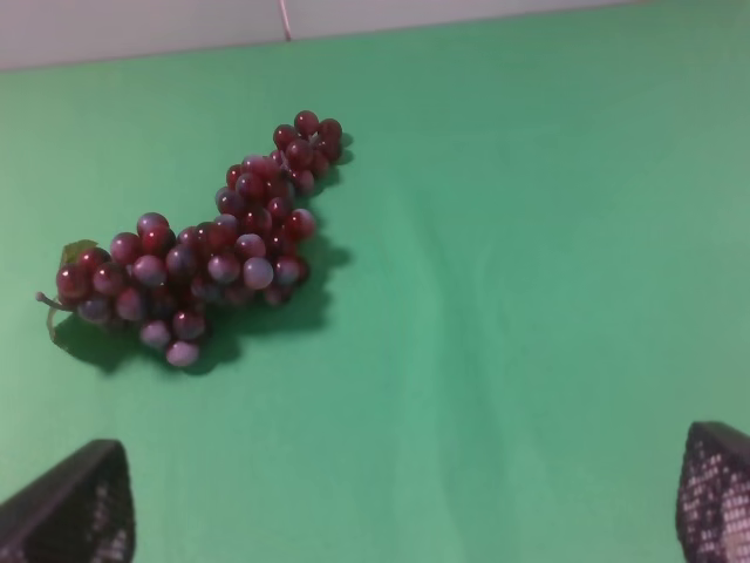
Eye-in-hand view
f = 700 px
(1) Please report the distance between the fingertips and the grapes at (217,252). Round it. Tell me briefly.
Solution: Around 31 centimetres, I'd say.
